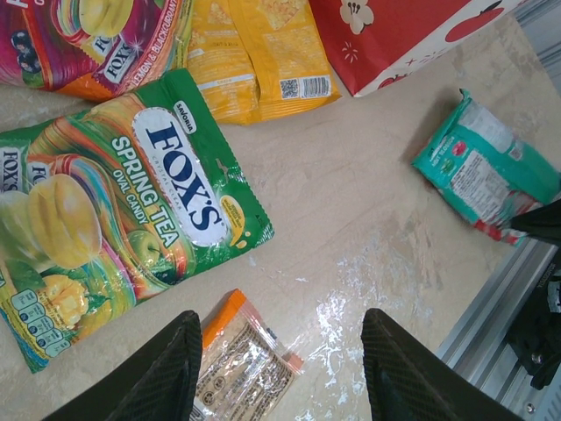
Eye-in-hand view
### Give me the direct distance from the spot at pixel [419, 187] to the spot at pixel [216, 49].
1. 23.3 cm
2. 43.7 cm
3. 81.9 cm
1

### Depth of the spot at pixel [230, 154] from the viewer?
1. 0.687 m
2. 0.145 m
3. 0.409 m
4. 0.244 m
4

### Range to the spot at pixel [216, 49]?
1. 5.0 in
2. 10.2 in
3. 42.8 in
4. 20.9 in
2

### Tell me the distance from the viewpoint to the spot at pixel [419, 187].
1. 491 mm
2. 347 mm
2

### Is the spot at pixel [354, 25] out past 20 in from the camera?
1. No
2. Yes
1

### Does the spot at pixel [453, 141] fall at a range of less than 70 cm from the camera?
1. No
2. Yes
2

